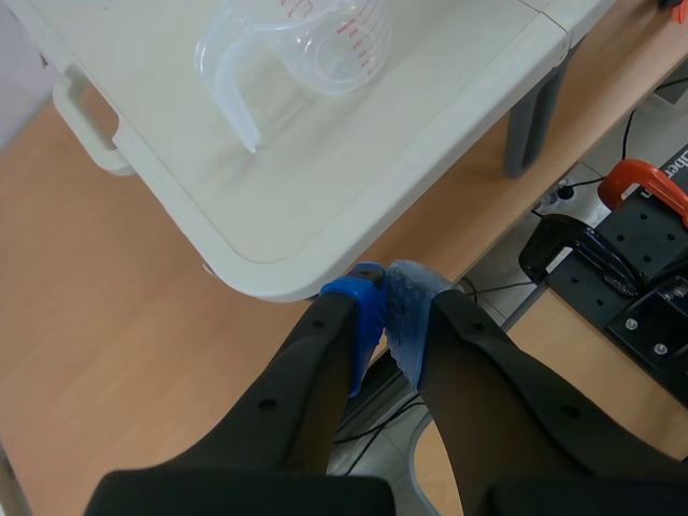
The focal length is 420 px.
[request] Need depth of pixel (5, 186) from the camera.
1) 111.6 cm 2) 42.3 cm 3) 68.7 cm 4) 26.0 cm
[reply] 3)
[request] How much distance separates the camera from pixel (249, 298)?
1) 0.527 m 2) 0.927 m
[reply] 1)
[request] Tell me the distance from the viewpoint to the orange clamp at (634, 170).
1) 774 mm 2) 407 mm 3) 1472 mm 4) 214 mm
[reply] 2)
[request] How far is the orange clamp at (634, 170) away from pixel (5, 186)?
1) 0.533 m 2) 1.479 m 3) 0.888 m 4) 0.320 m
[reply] 3)
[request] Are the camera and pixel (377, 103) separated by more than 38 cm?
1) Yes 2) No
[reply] 2)
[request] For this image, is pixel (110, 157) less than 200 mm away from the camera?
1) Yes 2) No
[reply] 2)
